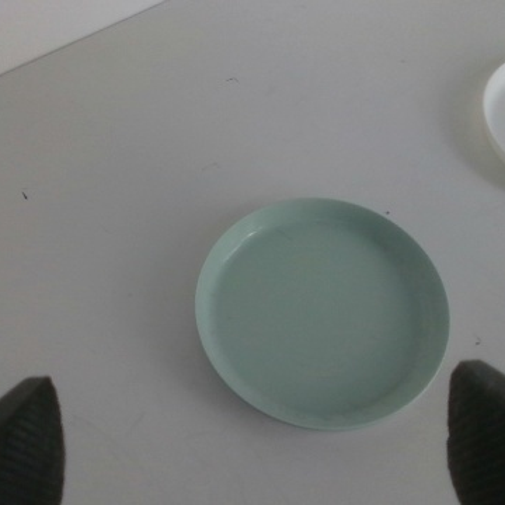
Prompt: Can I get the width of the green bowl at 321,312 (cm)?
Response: 18.9 cm

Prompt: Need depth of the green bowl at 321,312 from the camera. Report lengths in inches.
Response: 20.0 in

